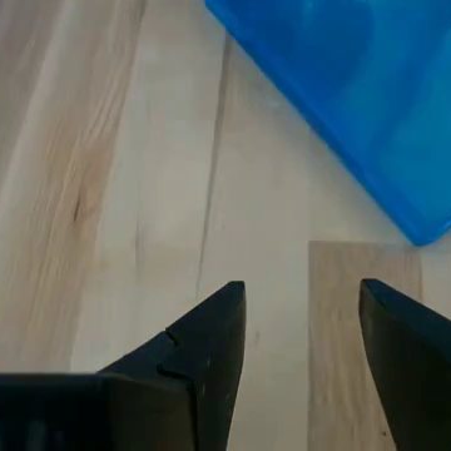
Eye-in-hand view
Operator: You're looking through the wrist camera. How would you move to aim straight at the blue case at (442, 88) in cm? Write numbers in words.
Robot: Right eight centimetres / up five centimetres.
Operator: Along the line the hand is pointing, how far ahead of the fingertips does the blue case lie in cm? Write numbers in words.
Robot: Twelve centimetres.
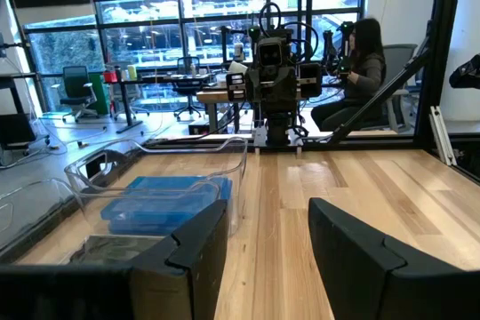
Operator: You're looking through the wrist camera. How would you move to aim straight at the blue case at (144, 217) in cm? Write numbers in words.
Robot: Left sixteen centimetres / down sixteen centimetres.
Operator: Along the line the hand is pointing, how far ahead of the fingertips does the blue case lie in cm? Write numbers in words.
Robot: Twenty-seven centimetres.
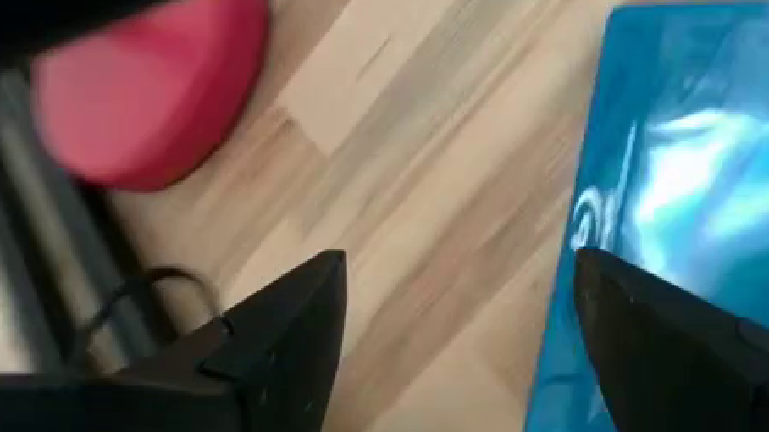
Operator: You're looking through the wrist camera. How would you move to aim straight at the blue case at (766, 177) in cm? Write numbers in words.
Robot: Right eight centimetres / up one centimetre.
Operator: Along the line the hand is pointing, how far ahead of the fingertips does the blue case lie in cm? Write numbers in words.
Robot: Four centimetres.
